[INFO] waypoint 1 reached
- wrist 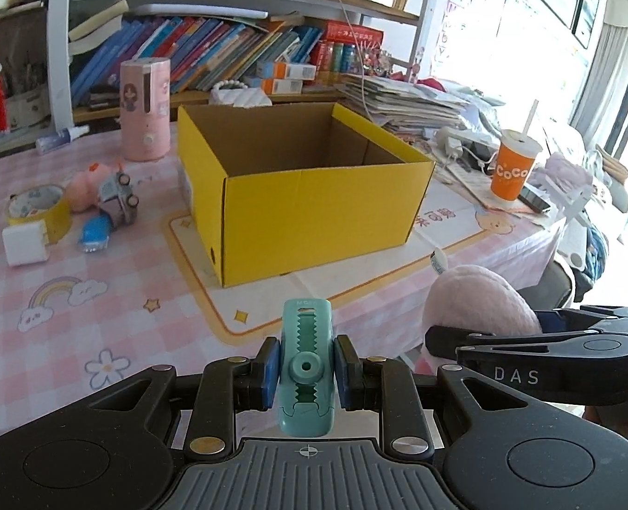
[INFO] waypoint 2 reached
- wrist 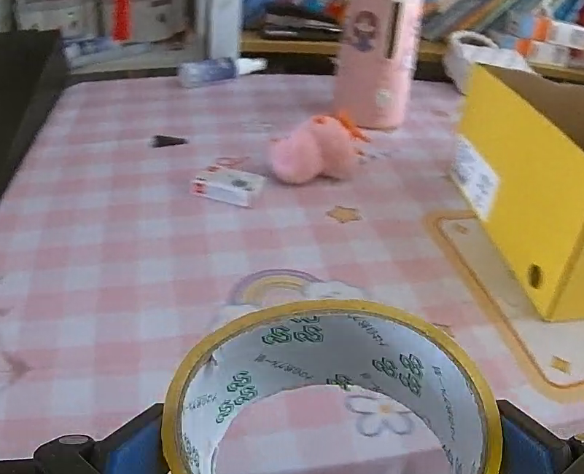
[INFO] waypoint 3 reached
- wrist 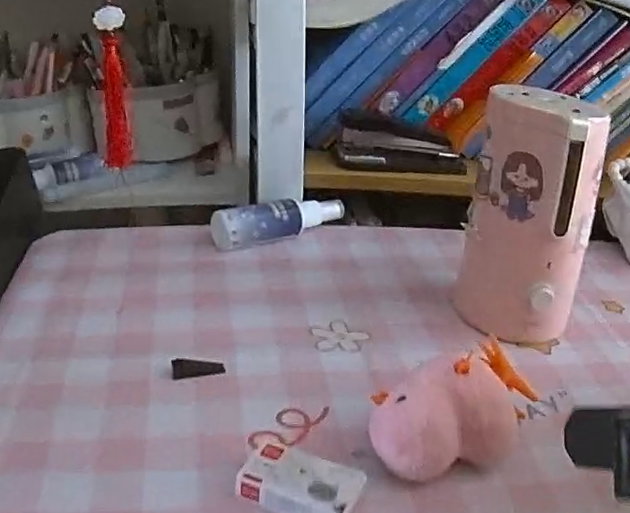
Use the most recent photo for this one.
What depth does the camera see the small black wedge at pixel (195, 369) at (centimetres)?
39 centimetres.
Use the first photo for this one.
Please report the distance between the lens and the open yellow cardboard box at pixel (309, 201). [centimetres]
31 centimetres.
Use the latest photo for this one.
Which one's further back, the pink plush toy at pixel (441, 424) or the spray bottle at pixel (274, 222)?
The spray bottle.
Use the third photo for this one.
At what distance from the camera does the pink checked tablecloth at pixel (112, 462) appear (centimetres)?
32 centimetres.
